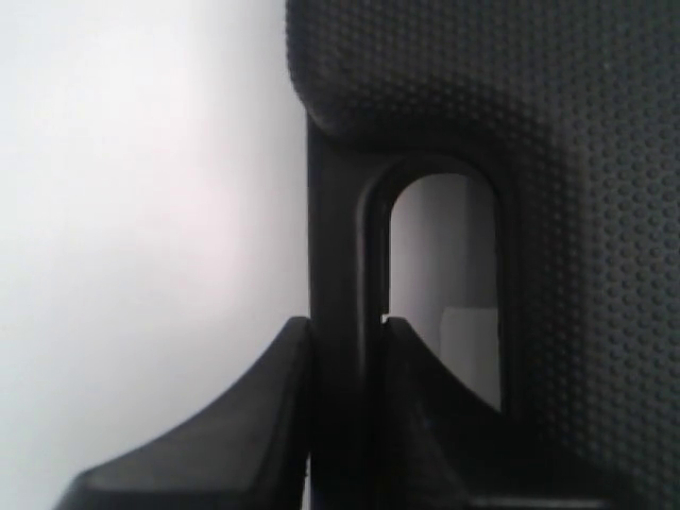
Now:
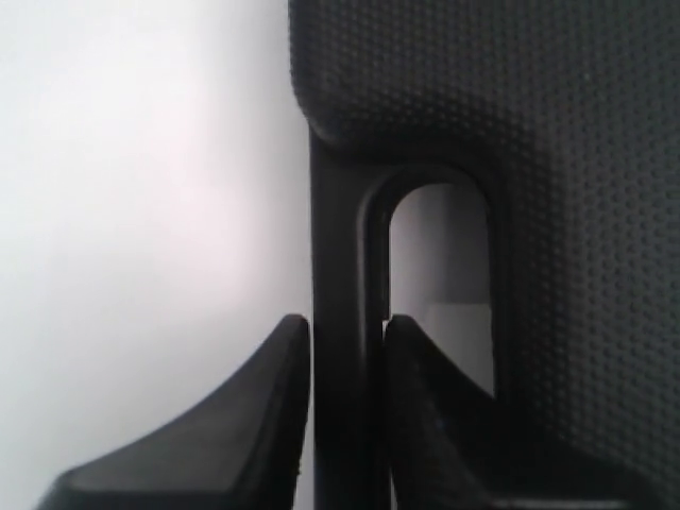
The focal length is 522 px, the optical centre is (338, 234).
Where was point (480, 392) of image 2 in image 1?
on the gripper
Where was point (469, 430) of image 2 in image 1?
on the gripper
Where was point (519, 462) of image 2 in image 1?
on the gripper
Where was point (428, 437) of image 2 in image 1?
on the gripper
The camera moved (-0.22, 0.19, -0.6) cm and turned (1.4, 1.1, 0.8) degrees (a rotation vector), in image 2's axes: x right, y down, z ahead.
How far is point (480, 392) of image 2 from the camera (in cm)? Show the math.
Match in image 1: it moves with the camera, so can't triangulate
Depth ≈ 8.0 cm
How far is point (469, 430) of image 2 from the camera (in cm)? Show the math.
Match in image 1: it moves with the camera, so can't triangulate
Depth ≈ 6.9 cm
